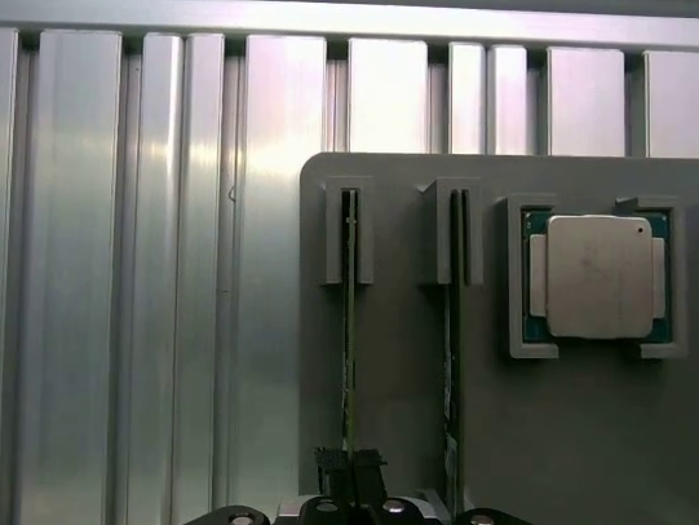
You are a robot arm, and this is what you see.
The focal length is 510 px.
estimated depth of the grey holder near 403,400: 18.5 centimeters
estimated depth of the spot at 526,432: 18.8 centimeters
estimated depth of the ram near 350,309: 16.7 centimeters
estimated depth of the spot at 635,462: 19.2 centimeters
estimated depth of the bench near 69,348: 18.3 centimeters
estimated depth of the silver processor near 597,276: 18.1 centimeters
